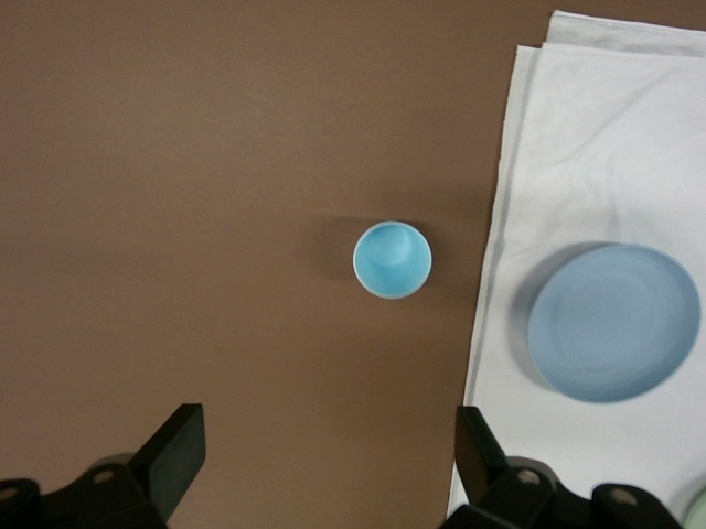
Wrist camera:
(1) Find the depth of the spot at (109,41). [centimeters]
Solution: 44.8 centimetres.
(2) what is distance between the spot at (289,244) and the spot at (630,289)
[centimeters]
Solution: 40.3 centimetres.
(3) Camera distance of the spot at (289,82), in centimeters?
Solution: 45.6 centimetres.
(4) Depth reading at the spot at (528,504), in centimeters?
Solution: 9.5 centimetres.
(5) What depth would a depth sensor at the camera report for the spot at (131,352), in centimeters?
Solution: 53.2 centimetres.
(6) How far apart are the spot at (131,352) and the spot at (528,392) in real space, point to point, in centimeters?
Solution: 50.2 centimetres.
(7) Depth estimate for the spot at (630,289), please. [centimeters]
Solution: 49.8 centimetres.
